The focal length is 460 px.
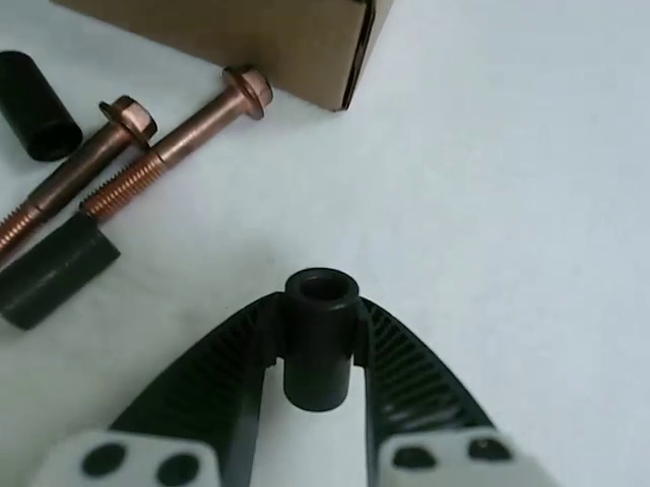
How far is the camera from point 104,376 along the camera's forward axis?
0.142 m

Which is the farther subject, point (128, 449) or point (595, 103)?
point (595, 103)

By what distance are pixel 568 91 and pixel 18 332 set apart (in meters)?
0.234

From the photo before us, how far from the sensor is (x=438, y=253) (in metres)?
0.171

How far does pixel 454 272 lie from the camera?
16.9 cm

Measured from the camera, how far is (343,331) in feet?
0.394

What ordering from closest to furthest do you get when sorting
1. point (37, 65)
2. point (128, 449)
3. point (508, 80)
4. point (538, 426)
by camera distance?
point (128, 449) < point (538, 426) < point (37, 65) < point (508, 80)

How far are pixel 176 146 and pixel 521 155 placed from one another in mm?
137

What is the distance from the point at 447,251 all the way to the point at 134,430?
124 millimetres

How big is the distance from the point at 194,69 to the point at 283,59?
3.9 cm

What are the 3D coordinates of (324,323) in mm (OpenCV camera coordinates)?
(-3, 20, 117)

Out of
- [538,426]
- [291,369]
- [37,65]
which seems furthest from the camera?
[37,65]

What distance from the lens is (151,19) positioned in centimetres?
17.4

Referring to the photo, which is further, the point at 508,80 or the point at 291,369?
the point at 508,80

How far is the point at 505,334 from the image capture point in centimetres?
16.4

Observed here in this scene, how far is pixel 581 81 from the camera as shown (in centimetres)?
21.0

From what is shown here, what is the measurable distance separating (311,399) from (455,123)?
128 millimetres

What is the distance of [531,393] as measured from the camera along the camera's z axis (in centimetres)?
15.7

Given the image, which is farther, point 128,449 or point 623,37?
point 623,37

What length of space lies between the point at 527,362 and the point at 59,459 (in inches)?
5.61

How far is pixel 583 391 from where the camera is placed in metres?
0.160

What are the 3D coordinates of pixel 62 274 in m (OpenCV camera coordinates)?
(-0.082, 0.009, 0.138)

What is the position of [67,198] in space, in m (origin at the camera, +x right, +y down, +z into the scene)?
(-0.090, -0.015, 0.156)
